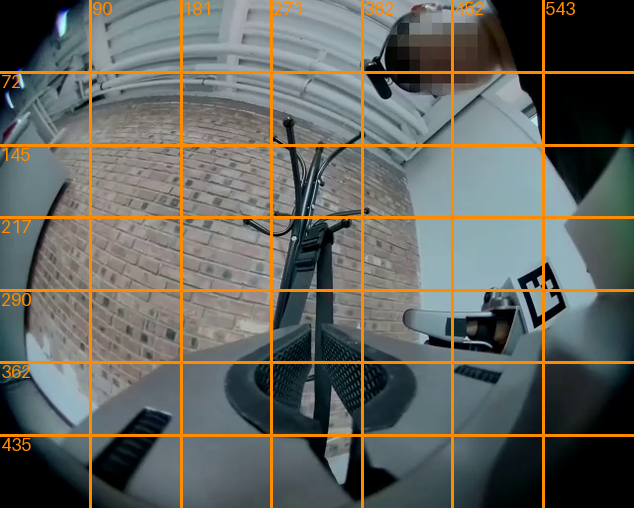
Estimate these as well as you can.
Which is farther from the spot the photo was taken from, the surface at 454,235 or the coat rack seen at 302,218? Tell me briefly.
The surface at 454,235, by depth.
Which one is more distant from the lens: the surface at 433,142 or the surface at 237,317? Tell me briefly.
The surface at 433,142, it's more distant.
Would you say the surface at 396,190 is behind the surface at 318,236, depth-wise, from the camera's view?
Yes.
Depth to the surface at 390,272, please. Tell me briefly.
Roughly 84.0 centimeters from the viewpoint.
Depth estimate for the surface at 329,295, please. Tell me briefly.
The camera is 27.2 centimeters from the surface at 329,295.
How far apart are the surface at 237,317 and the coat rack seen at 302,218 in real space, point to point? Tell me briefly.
I get 44.8 centimeters.
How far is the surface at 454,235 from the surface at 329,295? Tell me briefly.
approx 104.9 centimeters
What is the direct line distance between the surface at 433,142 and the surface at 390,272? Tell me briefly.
They're about 137.0 centimeters apart.
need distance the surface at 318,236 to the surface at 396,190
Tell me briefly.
Close to 120.8 centimeters.
